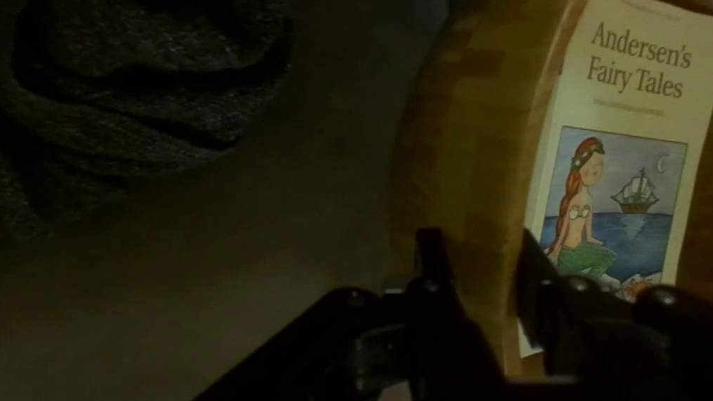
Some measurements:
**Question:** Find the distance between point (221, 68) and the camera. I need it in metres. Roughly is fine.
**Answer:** From where the picture was taken, point (221, 68) is about 0.27 m away.

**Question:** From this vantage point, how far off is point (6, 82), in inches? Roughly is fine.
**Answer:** Point (6, 82) sits 9 in from the camera.

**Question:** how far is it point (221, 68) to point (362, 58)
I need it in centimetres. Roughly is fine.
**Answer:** From point (221, 68) to point (362, 58) it is 14 cm.

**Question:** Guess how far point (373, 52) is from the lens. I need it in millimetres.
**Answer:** Point (373, 52) sits 381 mm from the camera.

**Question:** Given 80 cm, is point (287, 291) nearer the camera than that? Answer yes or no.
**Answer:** Yes.

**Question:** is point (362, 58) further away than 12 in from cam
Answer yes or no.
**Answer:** Yes.

